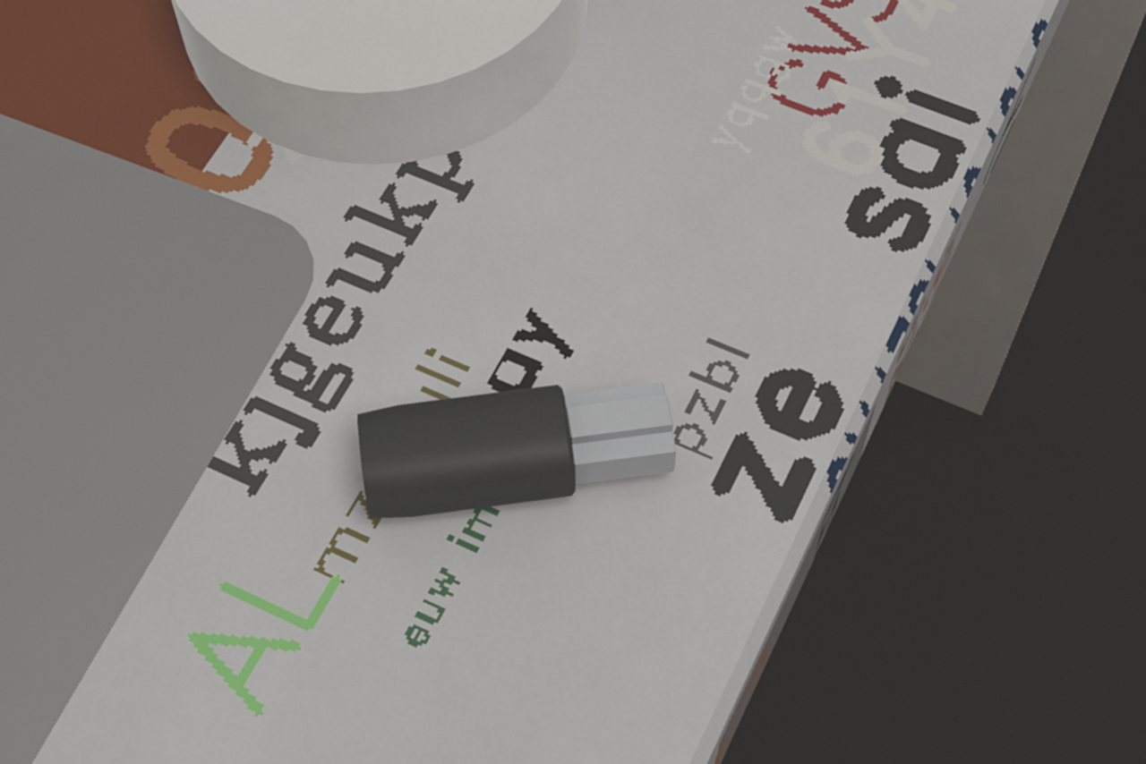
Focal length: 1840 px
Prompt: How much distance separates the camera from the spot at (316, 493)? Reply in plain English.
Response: The estimated depth of the spot at (316, 493) from the camera is 27.4 cm.

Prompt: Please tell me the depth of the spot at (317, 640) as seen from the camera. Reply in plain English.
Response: The z-distance from the camera to the spot at (317, 640) is 26.3 cm.

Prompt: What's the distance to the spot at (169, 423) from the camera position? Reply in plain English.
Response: The z-distance from the camera to the spot at (169, 423) is 28.0 cm.

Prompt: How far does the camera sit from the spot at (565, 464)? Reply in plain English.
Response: The image puts the spot at (565, 464) at a depth of 26.3 cm.

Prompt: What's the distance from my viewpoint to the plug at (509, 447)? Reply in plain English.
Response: The distance from the camera to the plug at (509, 447) comes out to 26.2 cm.

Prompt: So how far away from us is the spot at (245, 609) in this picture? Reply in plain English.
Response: The spot at (245, 609) has a depth from the camera of 26.5 cm.

